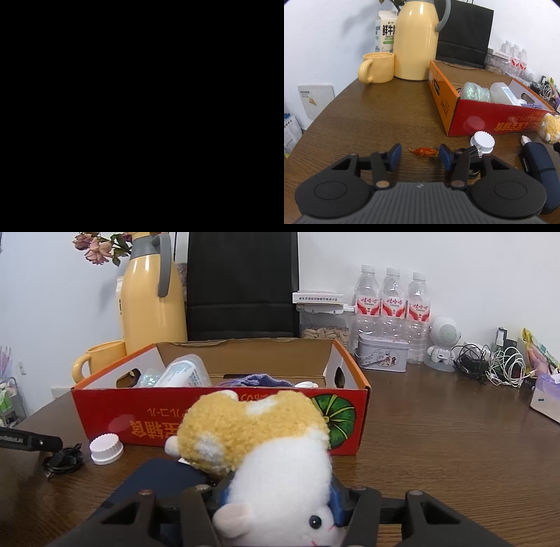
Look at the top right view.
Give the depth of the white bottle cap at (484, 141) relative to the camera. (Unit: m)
around 0.178 meters
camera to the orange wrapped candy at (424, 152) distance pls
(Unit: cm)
around 16.2 centimeters
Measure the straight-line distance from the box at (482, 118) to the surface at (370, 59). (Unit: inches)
around 11.9 inches
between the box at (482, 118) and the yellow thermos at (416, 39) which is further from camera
the yellow thermos
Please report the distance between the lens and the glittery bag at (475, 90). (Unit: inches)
around 9.4 inches
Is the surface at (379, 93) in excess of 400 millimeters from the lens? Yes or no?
no
